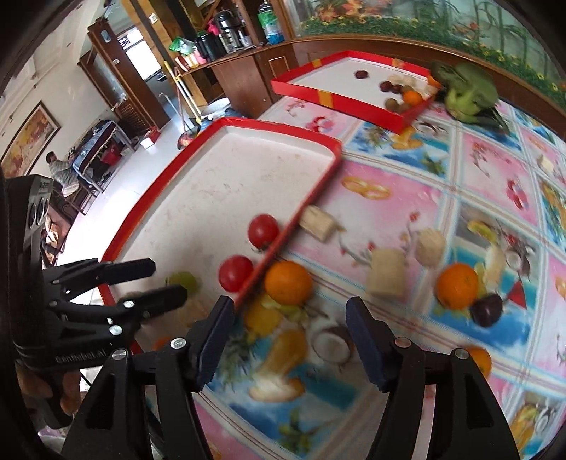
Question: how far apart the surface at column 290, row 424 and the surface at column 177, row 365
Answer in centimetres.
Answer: Approximately 12.5 centimetres

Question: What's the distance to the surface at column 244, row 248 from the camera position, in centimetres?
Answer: Approximately 20.4 centimetres

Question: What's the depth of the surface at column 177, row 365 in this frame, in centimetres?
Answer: Approximately 5.8 centimetres

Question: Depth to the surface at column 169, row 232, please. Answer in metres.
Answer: Approximately 0.236 metres

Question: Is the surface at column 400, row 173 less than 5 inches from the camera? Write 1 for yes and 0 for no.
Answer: 0

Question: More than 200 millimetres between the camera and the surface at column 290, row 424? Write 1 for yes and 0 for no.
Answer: 0

